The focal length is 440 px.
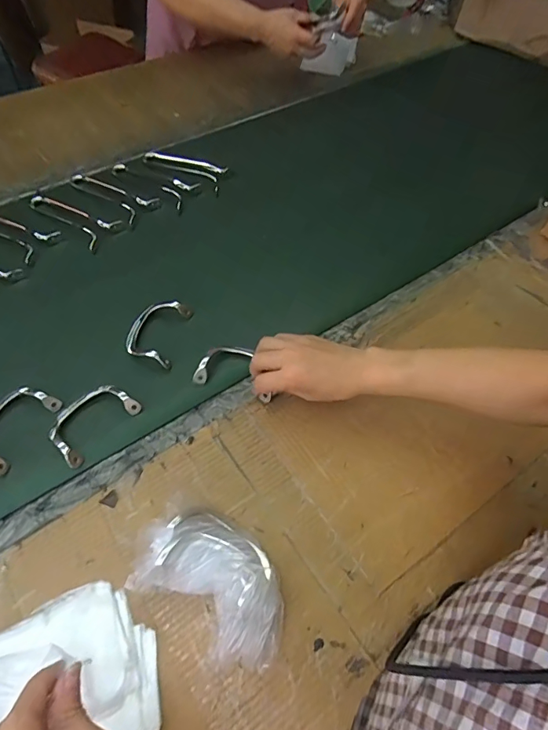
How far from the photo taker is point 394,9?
1.331 metres

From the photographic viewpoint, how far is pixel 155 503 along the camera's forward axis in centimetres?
47.9

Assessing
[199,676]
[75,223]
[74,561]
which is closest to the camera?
[199,676]

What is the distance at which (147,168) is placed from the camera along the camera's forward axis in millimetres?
781

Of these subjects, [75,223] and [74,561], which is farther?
[75,223]

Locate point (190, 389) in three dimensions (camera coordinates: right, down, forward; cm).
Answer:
(-10.5, 3.1, 55.0)

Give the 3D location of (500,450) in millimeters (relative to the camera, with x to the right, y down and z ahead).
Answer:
(269, 102, 525)

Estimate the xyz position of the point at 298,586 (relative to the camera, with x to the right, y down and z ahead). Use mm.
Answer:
(25, 222, 440)

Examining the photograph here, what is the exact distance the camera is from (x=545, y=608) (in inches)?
8.94

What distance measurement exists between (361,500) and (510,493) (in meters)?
0.172

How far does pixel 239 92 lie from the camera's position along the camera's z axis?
0.984 meters

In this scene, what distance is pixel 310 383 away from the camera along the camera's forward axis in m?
0.485

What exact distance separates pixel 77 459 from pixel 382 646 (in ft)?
1.210

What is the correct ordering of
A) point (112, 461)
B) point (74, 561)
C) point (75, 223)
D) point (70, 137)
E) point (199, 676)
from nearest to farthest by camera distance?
point (199, 676) → point (74, 561) → point (112, 461) → point (75, 223) → point (70, 137)

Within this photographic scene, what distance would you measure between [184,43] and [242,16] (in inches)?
10.21

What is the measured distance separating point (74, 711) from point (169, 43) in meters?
1.291

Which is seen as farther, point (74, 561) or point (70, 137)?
point (70, 137)

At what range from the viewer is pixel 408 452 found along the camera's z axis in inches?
20.77

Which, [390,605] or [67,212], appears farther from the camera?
[67,212]

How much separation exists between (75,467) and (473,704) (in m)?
0.423

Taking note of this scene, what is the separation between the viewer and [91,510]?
1.537ft

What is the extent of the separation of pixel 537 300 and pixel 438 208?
63.0 cm

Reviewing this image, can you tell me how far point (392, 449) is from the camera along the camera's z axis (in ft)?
1.728
